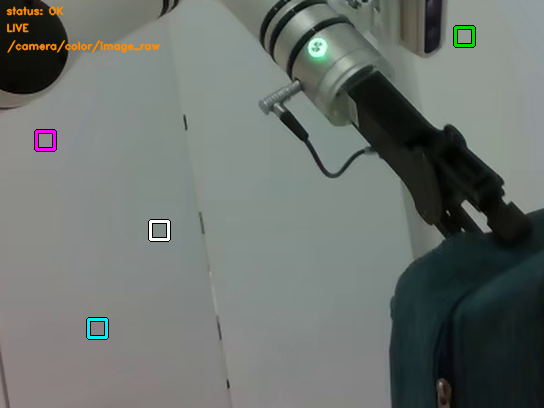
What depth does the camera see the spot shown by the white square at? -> Roughly 4.7 ft.
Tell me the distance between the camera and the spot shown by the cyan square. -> Roughly 4.8 ft.
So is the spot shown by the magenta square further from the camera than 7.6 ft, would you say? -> No.
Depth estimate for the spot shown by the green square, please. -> Roughly 3.5 ft.
